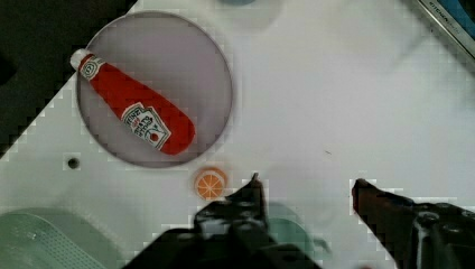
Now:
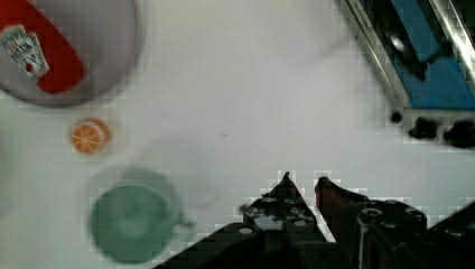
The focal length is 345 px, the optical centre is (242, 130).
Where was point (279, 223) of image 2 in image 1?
on the gripper
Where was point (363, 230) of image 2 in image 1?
on the gripper
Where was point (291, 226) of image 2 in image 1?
on the gripper
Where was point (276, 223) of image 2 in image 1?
on the gripper
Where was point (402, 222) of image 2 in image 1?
on the gripper
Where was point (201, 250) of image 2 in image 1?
on the gripper
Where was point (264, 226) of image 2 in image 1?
on the gripper
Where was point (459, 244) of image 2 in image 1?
on the gripper
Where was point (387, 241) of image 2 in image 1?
on the gripper
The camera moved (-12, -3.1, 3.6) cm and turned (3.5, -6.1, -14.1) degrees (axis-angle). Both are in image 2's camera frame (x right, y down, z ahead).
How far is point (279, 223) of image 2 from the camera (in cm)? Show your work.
Match in image 1: it moves with the camera, so can't triangulate
Depth by eye ≈ 11.3 cm
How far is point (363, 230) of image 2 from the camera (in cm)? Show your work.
Match in image 1: it moves with the camera, so can't triangulate
Depth by eye ≈ 12.1 cm
